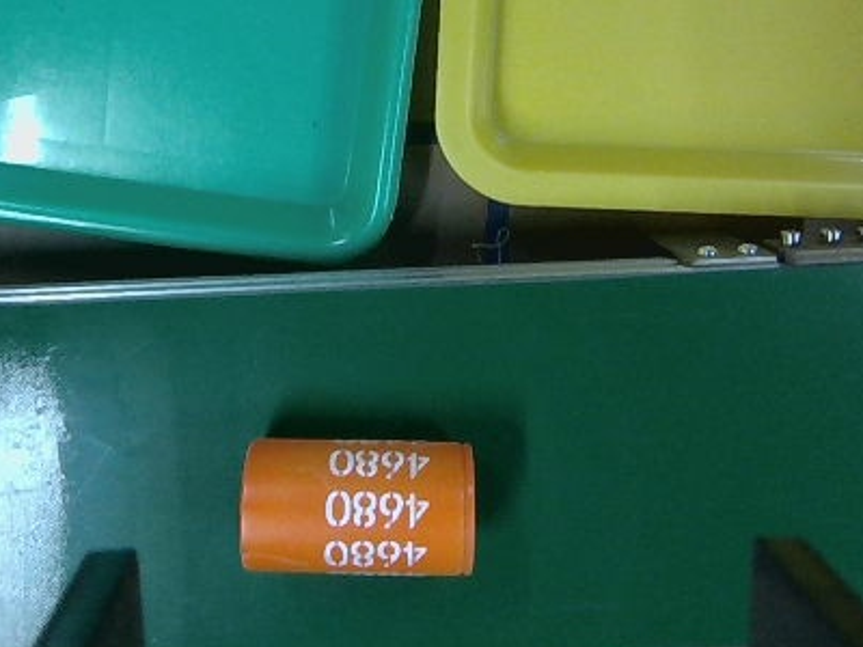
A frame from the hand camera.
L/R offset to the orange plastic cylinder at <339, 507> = Left by 21 millimeters
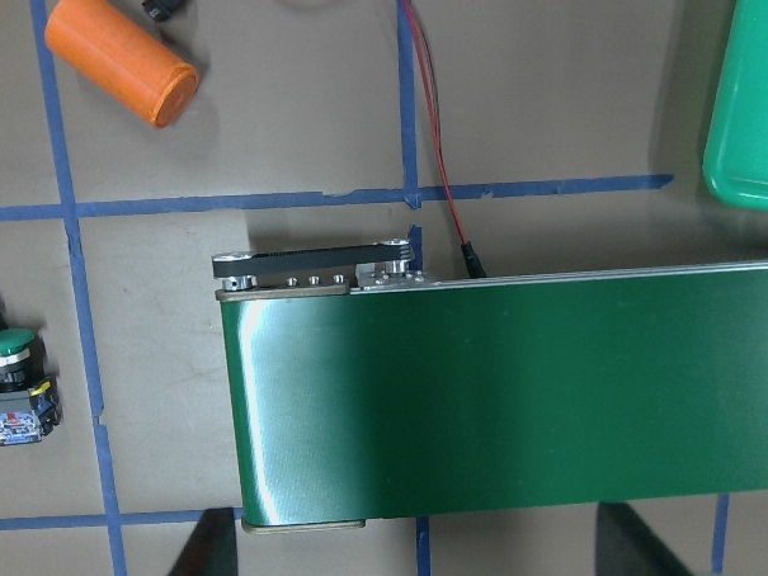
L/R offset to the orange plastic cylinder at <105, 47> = Left by 168 millimeters
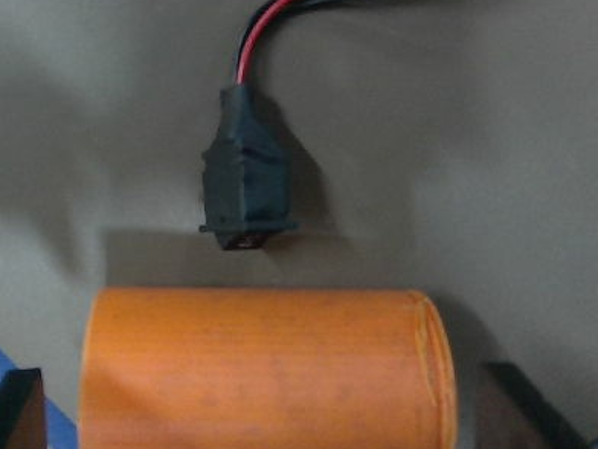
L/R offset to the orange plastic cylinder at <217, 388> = Left by 8 millimeters
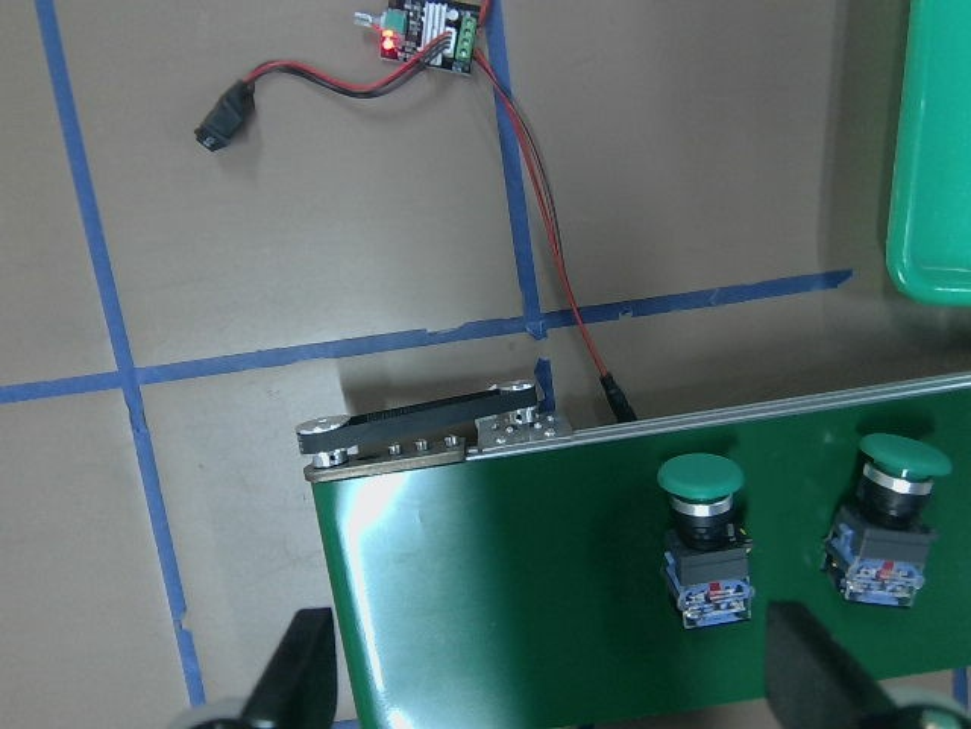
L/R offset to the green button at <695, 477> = Right by 82 millimeters
